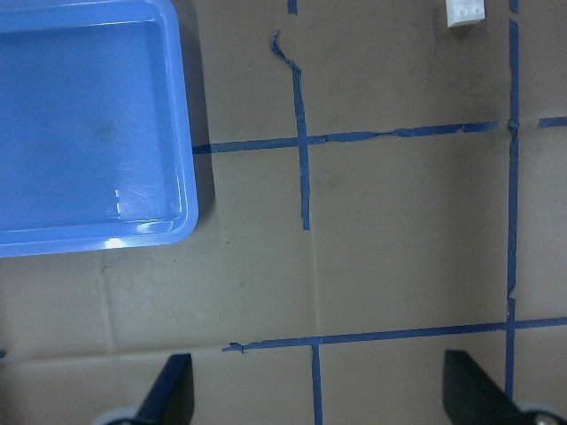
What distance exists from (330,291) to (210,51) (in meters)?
0.304

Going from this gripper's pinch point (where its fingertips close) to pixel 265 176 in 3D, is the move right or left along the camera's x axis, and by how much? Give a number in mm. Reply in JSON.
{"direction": "left", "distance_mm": 34}

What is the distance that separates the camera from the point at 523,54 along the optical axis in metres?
0.449

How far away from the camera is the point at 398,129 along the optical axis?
461 mm

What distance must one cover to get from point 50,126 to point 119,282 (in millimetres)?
192

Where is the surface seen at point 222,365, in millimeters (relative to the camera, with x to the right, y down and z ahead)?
(-77, 188, 506)

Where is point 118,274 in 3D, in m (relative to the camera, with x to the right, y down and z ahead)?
(-0.197, 0.073, 0.486)

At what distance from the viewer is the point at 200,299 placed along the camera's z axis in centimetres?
49.2

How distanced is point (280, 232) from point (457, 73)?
26.4cm

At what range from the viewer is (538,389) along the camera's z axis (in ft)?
1.690

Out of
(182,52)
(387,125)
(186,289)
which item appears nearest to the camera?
(182,52)

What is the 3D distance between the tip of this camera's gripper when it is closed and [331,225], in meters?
0.324

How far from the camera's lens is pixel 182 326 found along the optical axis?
49.8cm

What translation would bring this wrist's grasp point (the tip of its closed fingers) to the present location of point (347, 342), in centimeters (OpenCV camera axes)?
(6.4, 10.0, 34.2)

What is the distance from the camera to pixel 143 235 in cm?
44.8

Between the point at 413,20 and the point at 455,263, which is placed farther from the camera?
the point at 455,263

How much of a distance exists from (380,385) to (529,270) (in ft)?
0.745

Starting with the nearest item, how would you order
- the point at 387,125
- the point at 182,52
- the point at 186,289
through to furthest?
the point at 182,52 → the point at 387,125 → the point at 186,289

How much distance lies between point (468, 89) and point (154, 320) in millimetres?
449

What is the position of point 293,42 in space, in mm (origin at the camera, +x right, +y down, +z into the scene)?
(9, -183, 445)

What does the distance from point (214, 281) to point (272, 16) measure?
303 mm

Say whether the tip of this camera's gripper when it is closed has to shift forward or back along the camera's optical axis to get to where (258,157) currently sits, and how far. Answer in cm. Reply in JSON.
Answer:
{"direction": "forward", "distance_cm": 30.4}

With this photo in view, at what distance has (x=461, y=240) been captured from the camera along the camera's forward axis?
0.483 meters

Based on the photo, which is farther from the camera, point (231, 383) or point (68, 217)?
point (231, 383)

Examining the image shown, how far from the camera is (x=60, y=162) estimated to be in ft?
1.520

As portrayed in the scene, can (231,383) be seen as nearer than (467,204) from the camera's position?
No

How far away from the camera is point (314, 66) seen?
0.449m
